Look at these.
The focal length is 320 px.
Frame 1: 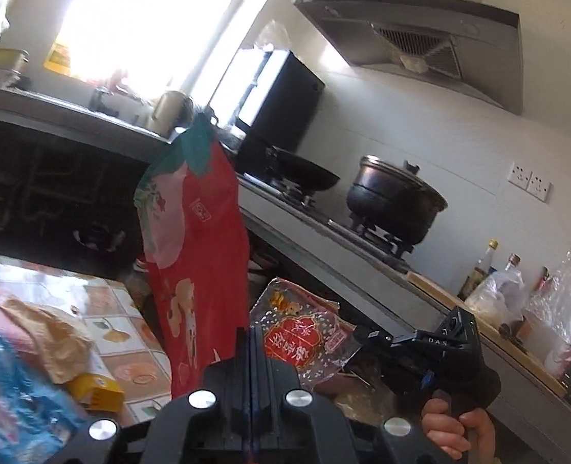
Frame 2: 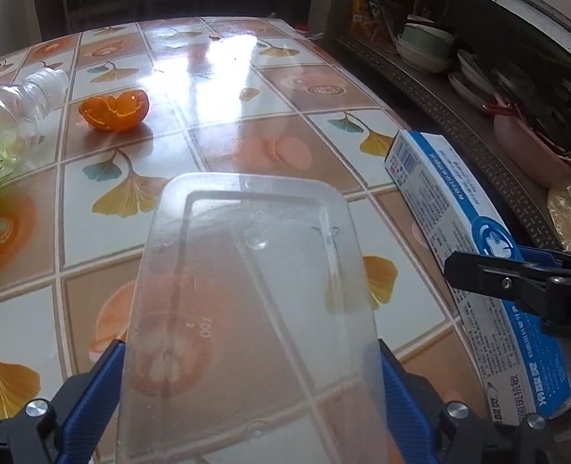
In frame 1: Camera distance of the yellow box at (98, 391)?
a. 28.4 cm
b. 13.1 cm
a
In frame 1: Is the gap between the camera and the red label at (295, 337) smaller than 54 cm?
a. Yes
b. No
a
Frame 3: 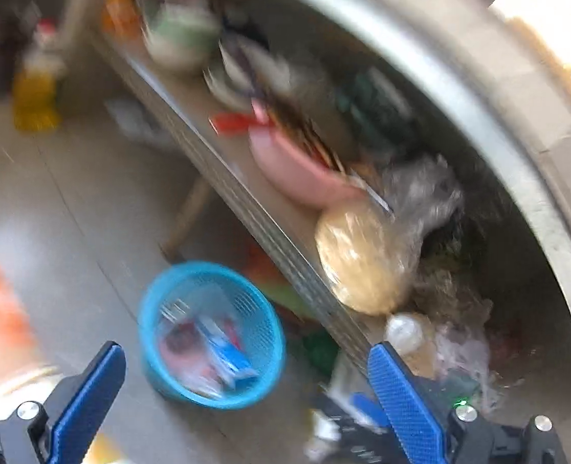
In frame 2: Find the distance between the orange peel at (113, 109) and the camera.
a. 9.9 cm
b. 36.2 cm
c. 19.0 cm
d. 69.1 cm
c
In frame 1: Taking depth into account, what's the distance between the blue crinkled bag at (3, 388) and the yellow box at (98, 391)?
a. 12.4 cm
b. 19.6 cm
a
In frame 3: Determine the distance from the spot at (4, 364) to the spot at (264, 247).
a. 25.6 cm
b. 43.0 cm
b
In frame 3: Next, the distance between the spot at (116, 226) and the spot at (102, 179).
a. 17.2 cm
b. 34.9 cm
a
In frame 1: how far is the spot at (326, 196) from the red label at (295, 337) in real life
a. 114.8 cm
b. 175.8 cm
a
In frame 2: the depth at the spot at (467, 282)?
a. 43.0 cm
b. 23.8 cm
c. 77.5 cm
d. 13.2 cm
d
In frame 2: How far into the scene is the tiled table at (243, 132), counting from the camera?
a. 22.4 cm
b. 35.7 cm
a
